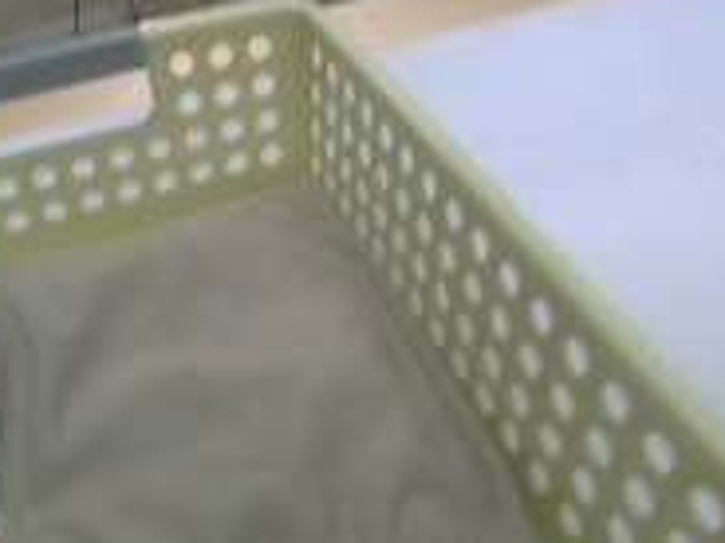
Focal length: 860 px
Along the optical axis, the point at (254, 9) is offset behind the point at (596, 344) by 4.7in.
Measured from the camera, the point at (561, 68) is 17.4in away.
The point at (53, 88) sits 11.6in from the camera.
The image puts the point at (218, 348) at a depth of 10.7in.
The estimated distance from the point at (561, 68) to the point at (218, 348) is 10.1in.
